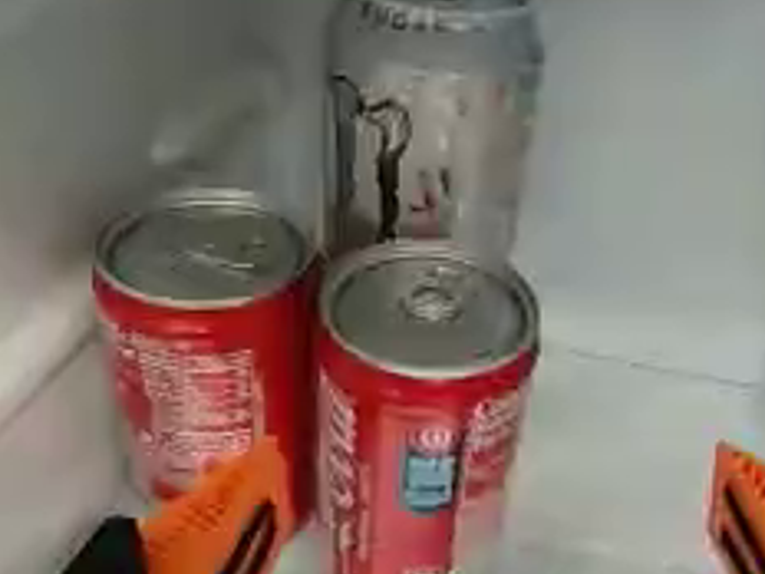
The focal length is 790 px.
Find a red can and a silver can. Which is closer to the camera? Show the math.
Red can: at (423, 324), depth ≈ 19.1 cm
Silver can: at (433, 54), depth ≈ 21.3 cm
Comparison: 19.1 < 21.3
Closer to the camera: red can
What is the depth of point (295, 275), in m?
0.21
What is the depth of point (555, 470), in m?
0.34
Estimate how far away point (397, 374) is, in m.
0.18
